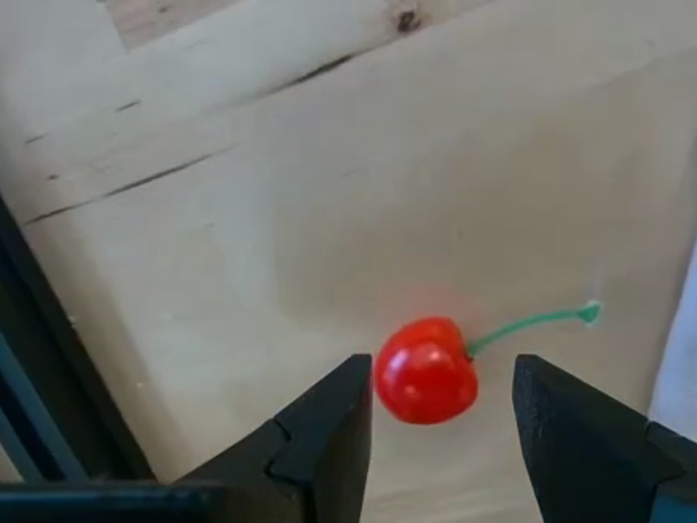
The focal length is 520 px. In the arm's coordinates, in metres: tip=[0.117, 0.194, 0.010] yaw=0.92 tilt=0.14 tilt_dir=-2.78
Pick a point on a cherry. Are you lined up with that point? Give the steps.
Cherry: at (426, 370)
Going straight down, the gripper lands at: (455, 359)
Error right in the image ≈ -0.007 m
Error up in the image ≈ -0.003 m
Image right, in the arm's axes = (cos(yaw), sin(yaw)) = (cos(0.92), sin(0.92)) = (0.606, 0.796)
Image up, in the arm's axes = (-sin(yaw), cos(yaw)) = (-0.796, 0.606)
Move = error right × image right + error up × image up = -0.007 × (0.606, 0.796) + (-0.003) × (-0.796, 0.606) = (-0.002, -0.007) m
Target = tip + move = (0.117, 0.194) + (-0.002, -0.007) = (0.115, 0.187) m
Distance to move = √((-0.002)² + (-0.007)²) = 0.007 m
Lined up (within 0.02 m)? 0.007 < 0.02, so yes
